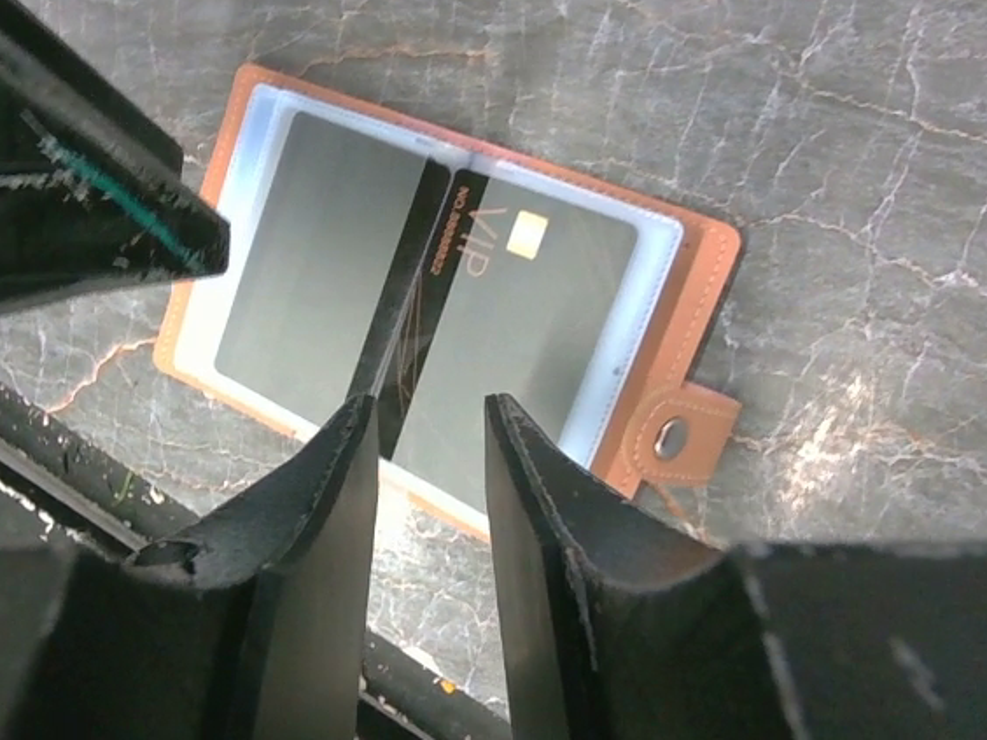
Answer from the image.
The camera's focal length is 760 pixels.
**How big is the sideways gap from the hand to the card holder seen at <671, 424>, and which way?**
For the card holder seen at <671, 424>: 6.0cm to the right.

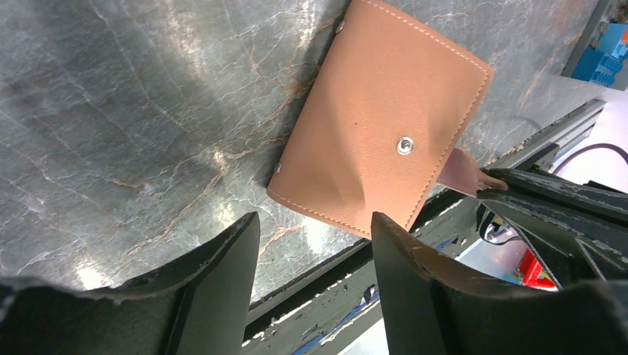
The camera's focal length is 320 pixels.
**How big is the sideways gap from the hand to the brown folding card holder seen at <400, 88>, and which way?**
For the brown folding card holder seen at <400, 88>: 4.0cm to the right.

